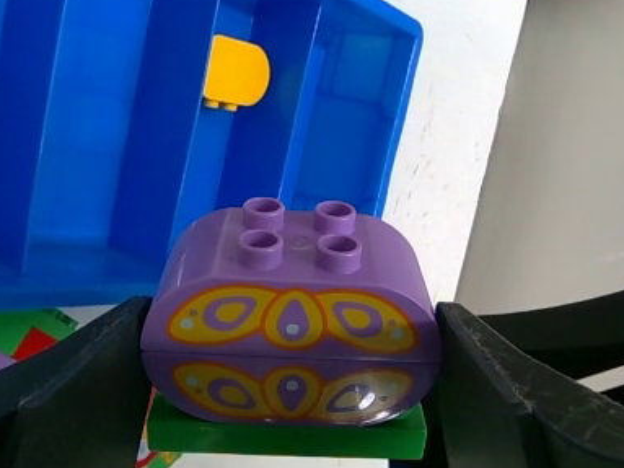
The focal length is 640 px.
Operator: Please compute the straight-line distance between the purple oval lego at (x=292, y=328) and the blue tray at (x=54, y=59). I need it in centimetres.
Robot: approximately 21.8 centimetres
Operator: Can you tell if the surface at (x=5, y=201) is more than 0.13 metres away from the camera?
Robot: yes
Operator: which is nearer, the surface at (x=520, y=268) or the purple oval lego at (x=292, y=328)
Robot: the purple oval lego at (x=292, y=328)
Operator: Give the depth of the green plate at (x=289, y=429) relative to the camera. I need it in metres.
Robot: approximately 0.142 metres
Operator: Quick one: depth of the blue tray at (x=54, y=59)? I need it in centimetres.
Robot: approximately 28.8 centimetres
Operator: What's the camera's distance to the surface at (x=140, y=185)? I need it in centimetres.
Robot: approximately 37.6 centimetres
